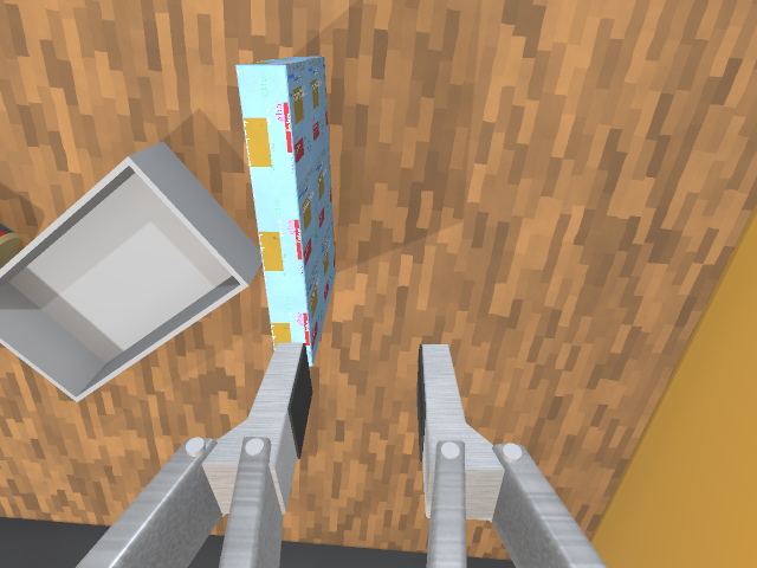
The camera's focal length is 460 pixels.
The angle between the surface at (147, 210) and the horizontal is 0 degrees.
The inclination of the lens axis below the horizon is 62 degrees.
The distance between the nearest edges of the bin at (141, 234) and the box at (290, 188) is 50 millimetres.
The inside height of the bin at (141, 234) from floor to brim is 66 millimetres.
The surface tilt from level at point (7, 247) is 90 degrees.
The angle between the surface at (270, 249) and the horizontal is 0 degrees.
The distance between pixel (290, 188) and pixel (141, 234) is 296 millimetres.
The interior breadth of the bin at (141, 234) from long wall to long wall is 150 millimetres.
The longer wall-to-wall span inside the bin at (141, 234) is 276 millimetres.
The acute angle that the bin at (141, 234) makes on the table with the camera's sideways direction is 35 degrees.
